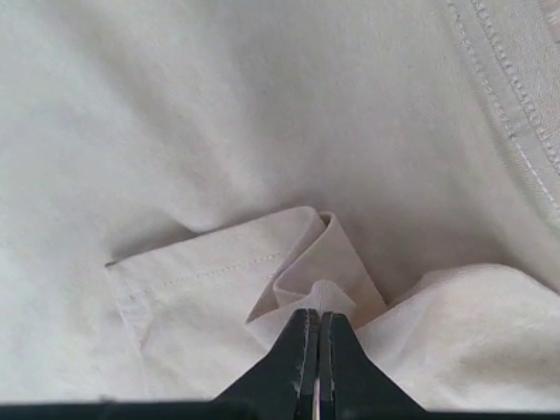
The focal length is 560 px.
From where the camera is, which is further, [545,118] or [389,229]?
[389,229]

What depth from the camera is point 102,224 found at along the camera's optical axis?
22.7cm

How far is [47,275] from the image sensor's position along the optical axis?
24.4 cm

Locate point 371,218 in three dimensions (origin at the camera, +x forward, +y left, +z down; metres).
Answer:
(0.198, -0.033, 0.003)

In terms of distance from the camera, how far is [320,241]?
0.197 meters

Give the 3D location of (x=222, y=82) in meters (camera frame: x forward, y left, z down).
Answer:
(0.194, 0.019, -0.043)

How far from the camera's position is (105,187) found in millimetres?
221

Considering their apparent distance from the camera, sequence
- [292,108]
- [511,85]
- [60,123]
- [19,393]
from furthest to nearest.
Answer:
[19,393] > [60,123] > [292,108] > [511,85]

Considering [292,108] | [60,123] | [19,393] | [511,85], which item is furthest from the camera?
[19,393]

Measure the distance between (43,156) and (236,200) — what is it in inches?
3.06

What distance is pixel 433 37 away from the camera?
0.564 feet

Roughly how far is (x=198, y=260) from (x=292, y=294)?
1.54 inches

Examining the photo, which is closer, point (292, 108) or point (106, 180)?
point (292, 108)

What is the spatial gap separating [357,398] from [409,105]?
120mm

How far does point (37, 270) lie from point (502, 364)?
193 mm

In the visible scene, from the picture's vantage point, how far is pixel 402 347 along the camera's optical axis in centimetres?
19.3

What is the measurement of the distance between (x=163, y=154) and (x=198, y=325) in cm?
7.4

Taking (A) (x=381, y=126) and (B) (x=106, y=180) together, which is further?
(B) (x=106, y=180)

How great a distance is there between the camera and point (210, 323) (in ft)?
0.762

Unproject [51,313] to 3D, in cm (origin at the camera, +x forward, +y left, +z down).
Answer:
(25.1, 10.1, 4.6)

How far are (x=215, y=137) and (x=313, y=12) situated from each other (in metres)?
0.055

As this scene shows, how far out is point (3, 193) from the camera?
233mm

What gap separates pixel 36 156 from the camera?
0.223 meters
